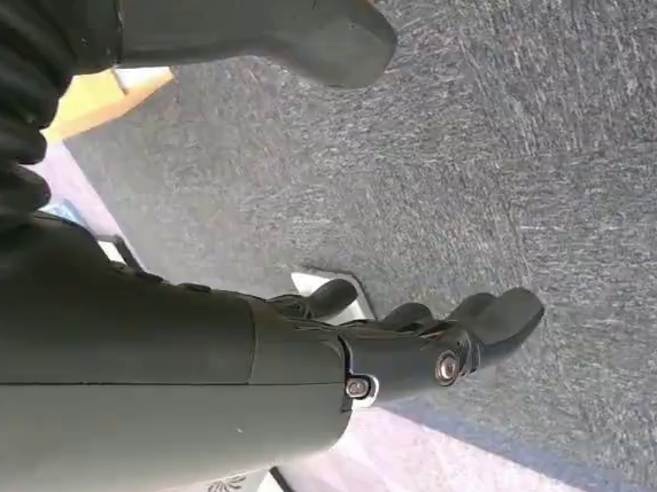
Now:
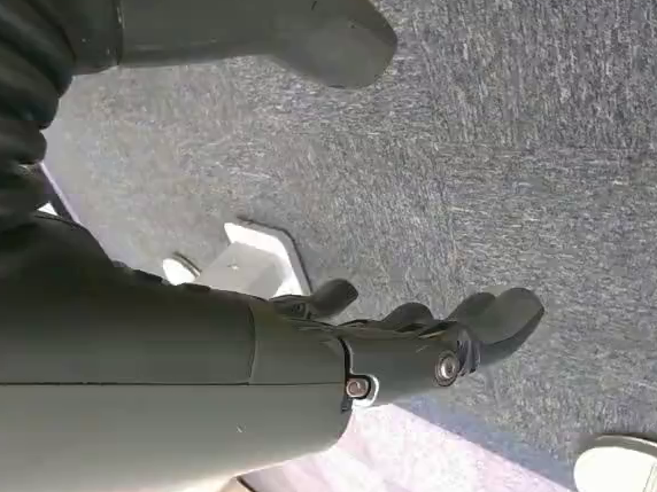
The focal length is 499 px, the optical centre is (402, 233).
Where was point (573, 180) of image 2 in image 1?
[653, 178]
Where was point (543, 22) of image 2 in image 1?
[598, 13]
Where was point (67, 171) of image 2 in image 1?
[145, 241]
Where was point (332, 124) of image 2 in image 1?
[387, 158]
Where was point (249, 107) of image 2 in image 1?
[306, 154]
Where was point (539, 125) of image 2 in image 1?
[606, 124]
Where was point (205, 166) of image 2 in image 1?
[268, 220]
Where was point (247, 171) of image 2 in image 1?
[309, 218]
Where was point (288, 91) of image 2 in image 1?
[341, 131]
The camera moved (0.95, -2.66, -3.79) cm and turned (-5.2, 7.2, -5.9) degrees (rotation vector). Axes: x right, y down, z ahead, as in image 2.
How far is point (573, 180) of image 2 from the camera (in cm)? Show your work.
Same point in image 1: (653, 178)
Lens distortion: small
Without the rotation = (653, 178) rotated by (5.2, -7.2, 5.9) degrees = (587, 158)
Disparity in y = 158 - 180 = -22 px
Pixels from centre = 158 - 233 = -75 px
Depth = (focal length · move down - pixels from centre · move ahead) / disparity = (499 · (-2.66) - (-75) · (-3.79)) / (-22) = (-1327.34 - 284.25) / (-22) = -1611.59 / (-22) = 73.3 cm
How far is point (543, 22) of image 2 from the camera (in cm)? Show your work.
Same point in image 1: (598, 13)
Lens distortion: small
Without the rotation = (598, 13) rotated by (5.2, -7.2, 5.9) degrees = (559, -14)
Disparity in y = -14 - 22 = -36 px
Pixels from centre = -14 - 233 = -247 px
Depth = (focal length · move down - pixels from centre · move ahead) / disparity = (499 · (-2.66) - (-247) · (-3.79)) / (-36) = (-1327.34 - 936.13) / (-36) = -2263.47 / (-36) = 62.9 cm
